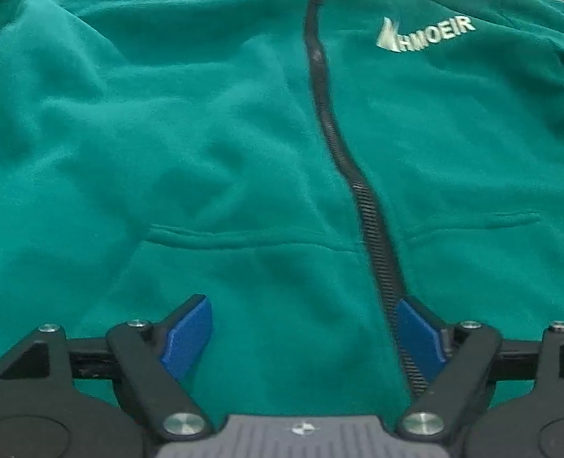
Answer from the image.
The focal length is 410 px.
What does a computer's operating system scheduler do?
It decides which program or task gets to use the processor and when.
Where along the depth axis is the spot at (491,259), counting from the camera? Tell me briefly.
209 millimetres, roughly.
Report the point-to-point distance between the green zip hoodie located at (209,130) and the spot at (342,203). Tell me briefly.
It comes to 87 millimetres.
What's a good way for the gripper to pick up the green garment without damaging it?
Pinch a loose fold of the fabric gently and lift slowly, keeping clear of the zip.
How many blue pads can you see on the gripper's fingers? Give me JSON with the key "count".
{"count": 2}
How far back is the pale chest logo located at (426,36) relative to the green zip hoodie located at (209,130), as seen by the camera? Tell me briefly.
It's 122 millimetres deeper.
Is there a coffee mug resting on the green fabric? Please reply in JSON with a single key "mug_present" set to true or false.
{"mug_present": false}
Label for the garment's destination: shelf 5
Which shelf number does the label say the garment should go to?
The label says it should go to shelf 5.
